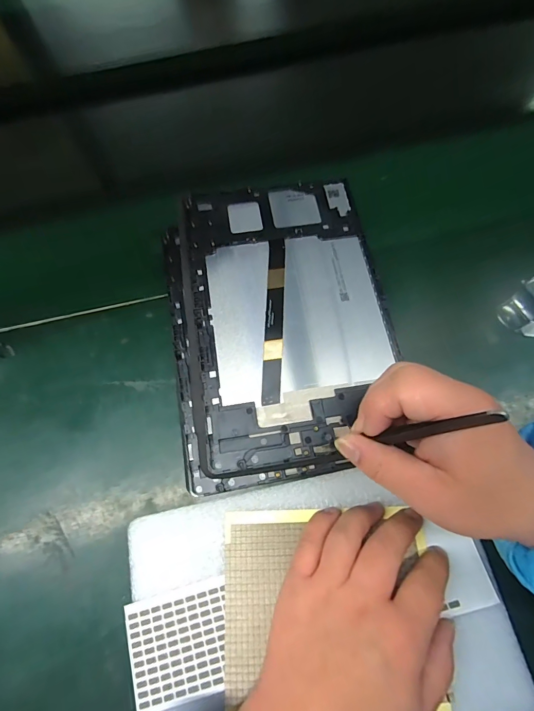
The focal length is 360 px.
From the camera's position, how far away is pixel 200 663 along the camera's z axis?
0.24 meters

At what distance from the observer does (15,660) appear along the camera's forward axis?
250mm

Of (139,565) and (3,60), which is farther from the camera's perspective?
(3,60)

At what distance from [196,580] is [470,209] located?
74.3cm

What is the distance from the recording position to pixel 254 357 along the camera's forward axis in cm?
27.5

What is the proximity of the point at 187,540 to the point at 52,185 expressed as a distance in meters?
1.26

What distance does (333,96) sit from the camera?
2.654 feet

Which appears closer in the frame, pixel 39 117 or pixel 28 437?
pixel 28 437

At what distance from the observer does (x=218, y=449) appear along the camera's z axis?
25.0 centimetres

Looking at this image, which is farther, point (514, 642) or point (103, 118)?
point (103, 118)

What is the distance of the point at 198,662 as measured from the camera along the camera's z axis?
24.0cm

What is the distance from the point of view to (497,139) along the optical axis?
603mm

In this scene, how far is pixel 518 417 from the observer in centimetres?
29.4

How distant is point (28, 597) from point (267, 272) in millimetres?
304

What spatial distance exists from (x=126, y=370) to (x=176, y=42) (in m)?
0.84

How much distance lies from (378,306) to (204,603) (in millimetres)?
252

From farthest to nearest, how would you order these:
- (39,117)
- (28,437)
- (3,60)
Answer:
1. (39,117)
2. (3,60)
3. (28,437)

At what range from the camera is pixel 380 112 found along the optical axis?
31.49 inches

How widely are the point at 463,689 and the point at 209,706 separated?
0.16m

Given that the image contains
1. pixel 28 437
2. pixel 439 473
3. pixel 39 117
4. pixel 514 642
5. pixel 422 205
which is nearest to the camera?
pixel 439 473

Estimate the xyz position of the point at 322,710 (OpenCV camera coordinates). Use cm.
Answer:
(2.8, 17.9, 18.4)

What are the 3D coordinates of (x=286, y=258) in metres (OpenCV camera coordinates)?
(0.016, -0.082, 0.307)

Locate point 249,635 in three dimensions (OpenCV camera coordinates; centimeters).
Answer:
(-1.1, 18.5, 24.1)
